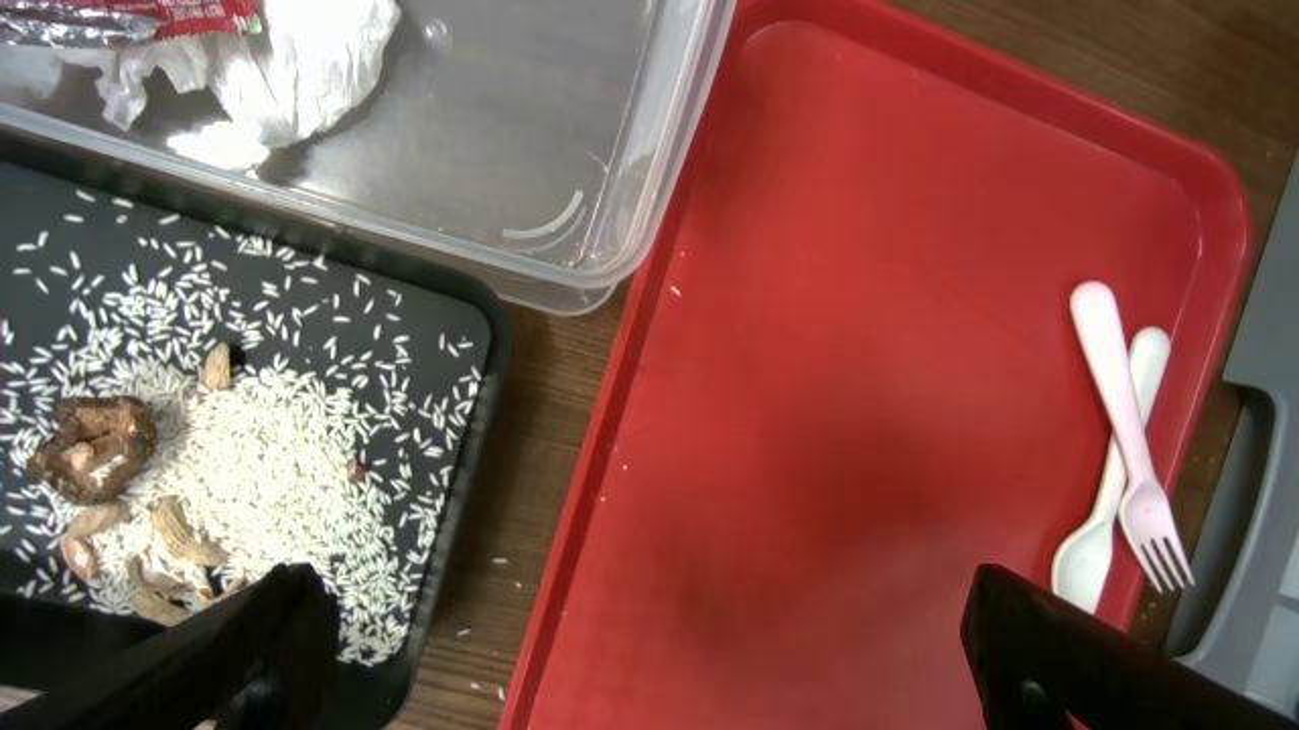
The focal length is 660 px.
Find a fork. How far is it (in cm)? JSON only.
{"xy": [1151, 536], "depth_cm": 33.2}
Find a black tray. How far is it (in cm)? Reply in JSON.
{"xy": [55, 637], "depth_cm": 25.6}
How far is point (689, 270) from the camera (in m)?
0.299
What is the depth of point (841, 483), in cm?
31.9
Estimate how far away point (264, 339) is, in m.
0.268
